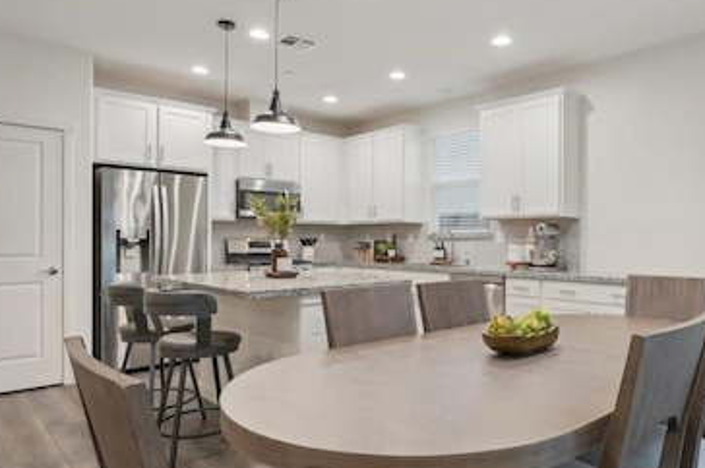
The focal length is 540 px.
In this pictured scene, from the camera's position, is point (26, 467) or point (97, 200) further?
point (97, 200)

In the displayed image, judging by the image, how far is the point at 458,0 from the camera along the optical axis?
3274mm

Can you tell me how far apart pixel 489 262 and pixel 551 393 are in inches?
157

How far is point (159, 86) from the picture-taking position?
5487 millimetres

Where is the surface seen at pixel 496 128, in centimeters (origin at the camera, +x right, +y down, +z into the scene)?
(130, -93, 462)

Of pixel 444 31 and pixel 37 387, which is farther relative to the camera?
pixel 37 387

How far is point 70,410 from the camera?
12.7 ft

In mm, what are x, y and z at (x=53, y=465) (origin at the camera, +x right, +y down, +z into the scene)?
(-1454, 1160, 2944)

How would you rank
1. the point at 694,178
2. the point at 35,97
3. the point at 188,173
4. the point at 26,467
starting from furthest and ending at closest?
the point at 188,173
the point at 35,97
the point at 694,178
the point at 26,467

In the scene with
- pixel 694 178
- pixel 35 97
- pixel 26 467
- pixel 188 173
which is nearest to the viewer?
pixel 26 467

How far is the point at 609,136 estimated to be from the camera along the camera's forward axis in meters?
4.09

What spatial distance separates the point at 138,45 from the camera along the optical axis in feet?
14.3

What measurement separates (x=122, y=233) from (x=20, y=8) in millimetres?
1709

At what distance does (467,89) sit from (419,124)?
860 mm

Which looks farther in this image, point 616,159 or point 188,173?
point 188,173

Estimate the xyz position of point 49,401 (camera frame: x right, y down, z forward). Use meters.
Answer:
(-2.06, 1.18, 4.13)

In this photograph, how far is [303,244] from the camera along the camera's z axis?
625 centimetres

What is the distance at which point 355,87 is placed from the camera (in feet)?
17.2

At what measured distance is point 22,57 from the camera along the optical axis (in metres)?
4.37

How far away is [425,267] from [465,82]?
1787 millimetres

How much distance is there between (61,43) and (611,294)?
4.39 metres

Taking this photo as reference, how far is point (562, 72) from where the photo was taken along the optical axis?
4.42m

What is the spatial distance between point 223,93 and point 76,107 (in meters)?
1.45
